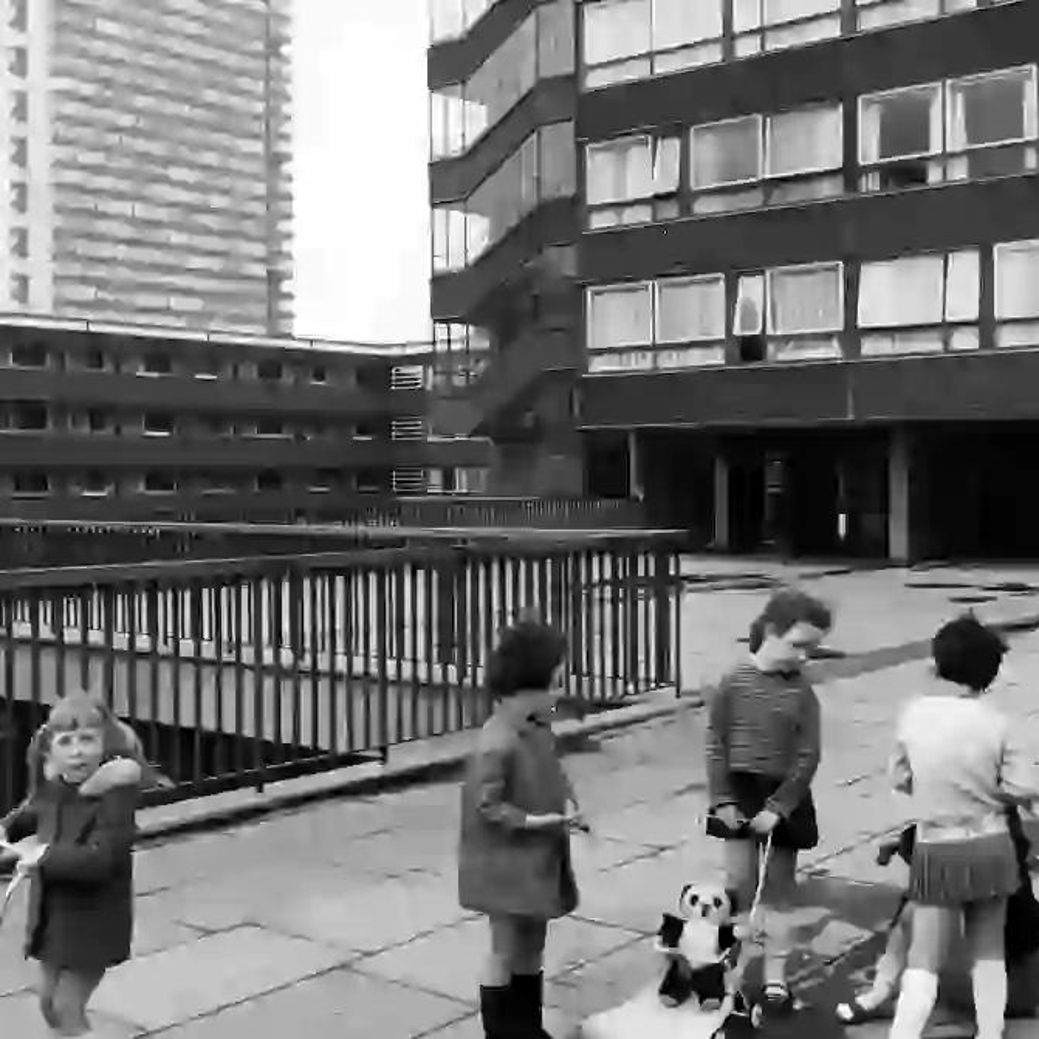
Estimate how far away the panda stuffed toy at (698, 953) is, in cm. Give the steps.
Opposite edges: (704, 882), (704, 1009)
Real span ≈ 38.4 cm
Span in pixels = 1009 - 882 = 127 px
Focal length ≈ 1470 px
Distance = focal length × real span / span in pixels = 1470 × 38.4 / 127 = 444.5 cm
